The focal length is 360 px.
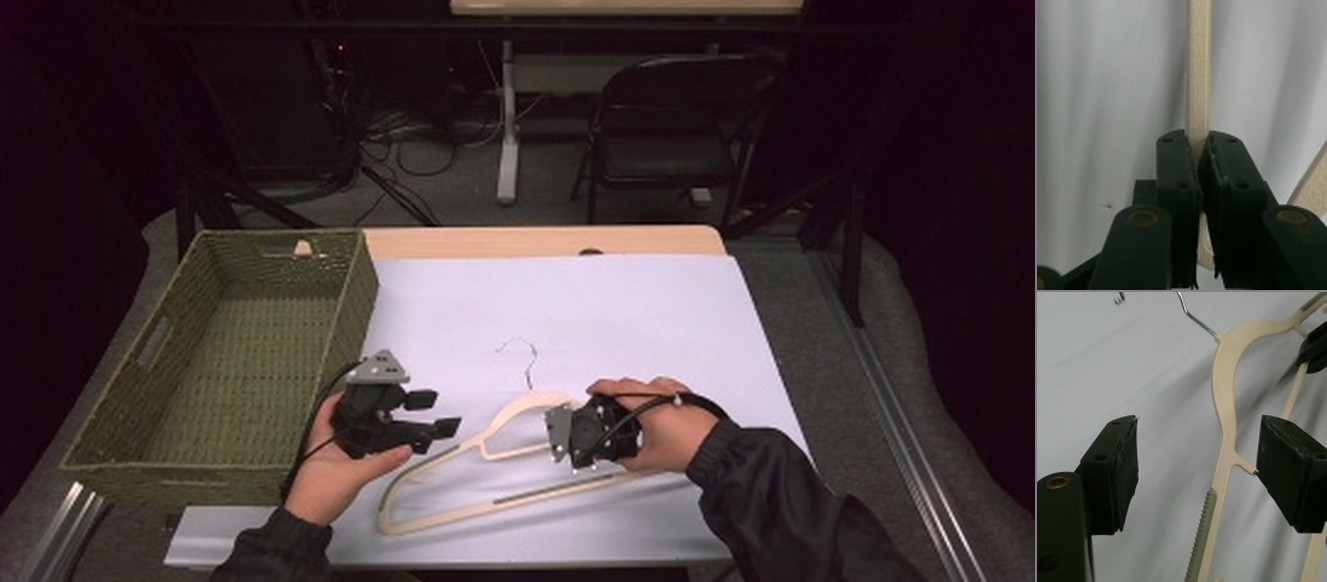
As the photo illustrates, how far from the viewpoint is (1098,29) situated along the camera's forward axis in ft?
0.44

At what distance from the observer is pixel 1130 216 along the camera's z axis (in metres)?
0.07

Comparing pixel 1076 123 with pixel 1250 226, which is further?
pixel 1076 123

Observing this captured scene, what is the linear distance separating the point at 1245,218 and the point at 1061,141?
3.36 inches

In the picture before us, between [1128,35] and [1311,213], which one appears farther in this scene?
[1128,35]

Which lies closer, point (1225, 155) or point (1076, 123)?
point (1225, 155)

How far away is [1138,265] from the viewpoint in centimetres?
5.9

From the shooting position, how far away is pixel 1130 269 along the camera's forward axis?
0.190 feet

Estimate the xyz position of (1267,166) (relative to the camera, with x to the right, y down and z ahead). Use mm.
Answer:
(40, 10, 173)

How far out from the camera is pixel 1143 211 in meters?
0.07

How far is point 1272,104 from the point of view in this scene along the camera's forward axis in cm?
16.7

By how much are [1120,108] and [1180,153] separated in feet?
0.19

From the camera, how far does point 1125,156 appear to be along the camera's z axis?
0.15 meters

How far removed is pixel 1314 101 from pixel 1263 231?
119 millimetres

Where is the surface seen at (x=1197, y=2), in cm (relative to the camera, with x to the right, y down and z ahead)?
(0.4, -3.8, 9.8)

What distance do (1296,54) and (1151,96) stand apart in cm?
7.0

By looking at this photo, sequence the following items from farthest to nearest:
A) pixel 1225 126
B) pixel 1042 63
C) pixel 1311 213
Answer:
pixel 1225 126
pixel 1042 63
pixel 1311 213

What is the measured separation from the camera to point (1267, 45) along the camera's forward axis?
16.1 cm

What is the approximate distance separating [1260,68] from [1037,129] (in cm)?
9.7

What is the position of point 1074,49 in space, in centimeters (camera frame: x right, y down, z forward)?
(-4.0, -3.5, 13.2)

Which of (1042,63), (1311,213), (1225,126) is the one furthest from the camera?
(1225,126)

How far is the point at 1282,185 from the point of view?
0.18 metres

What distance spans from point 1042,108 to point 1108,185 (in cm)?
4.0
